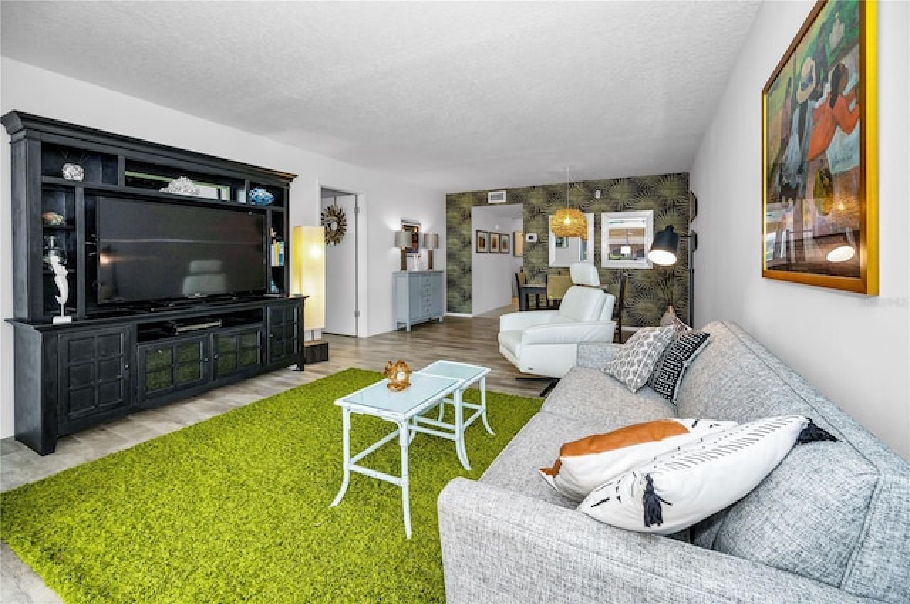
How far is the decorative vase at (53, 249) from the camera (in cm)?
292.2
